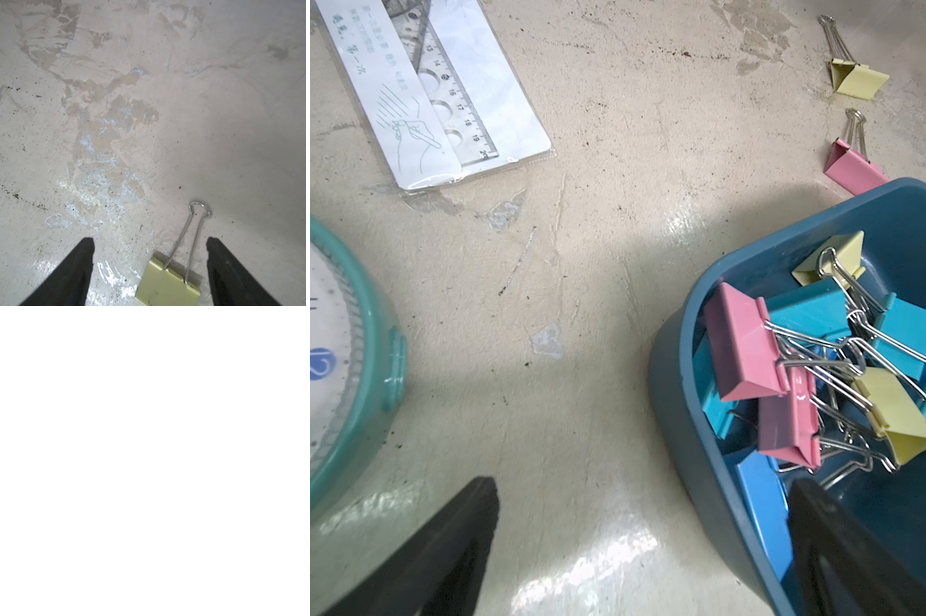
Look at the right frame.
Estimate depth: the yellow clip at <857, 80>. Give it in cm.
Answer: 29.3 cm
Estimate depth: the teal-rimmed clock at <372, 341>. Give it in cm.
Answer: 12.8 cm
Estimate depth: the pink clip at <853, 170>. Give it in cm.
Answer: 25.8 cm
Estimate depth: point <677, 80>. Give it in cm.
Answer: 24.0 cm
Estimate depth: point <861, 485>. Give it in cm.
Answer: 20.2 cm
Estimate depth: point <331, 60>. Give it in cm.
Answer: 17.8 cm
